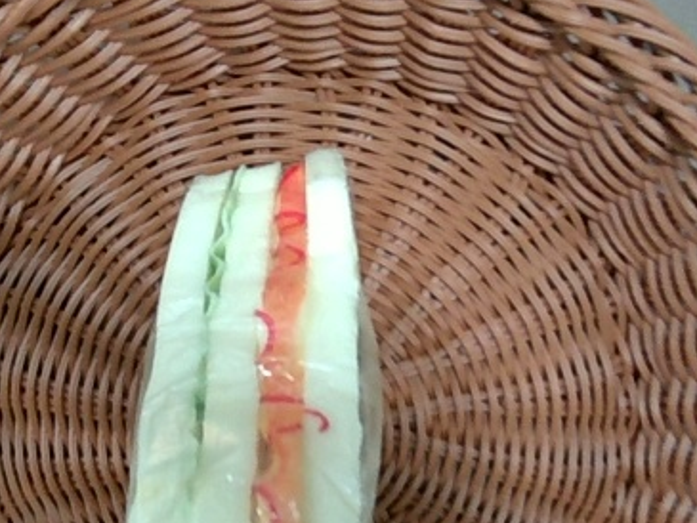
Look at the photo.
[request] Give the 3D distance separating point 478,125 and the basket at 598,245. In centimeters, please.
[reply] 5.3 centimeters
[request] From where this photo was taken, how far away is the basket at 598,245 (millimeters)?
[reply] Roughly 234 millimeters from the viewpoint.
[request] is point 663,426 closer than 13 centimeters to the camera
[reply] no
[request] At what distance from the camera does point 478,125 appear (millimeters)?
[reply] Estimated at 234 millimeters.
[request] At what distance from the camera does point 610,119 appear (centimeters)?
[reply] Approximately 20.6 centimeters.
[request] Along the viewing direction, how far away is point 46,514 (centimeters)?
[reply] 24.1 centimeters or so.
